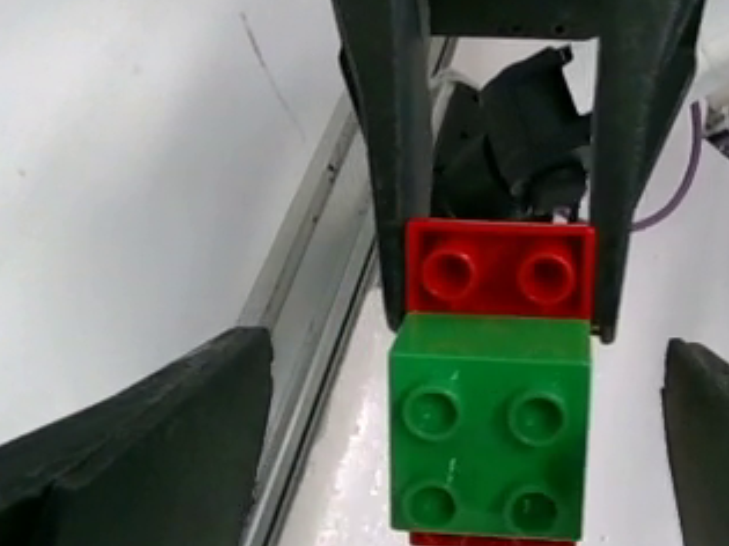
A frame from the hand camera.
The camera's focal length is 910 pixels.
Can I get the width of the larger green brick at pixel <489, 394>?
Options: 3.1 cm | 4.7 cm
3.1 cm
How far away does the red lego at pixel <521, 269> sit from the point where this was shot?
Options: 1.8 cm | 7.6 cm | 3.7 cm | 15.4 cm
15.4 cm
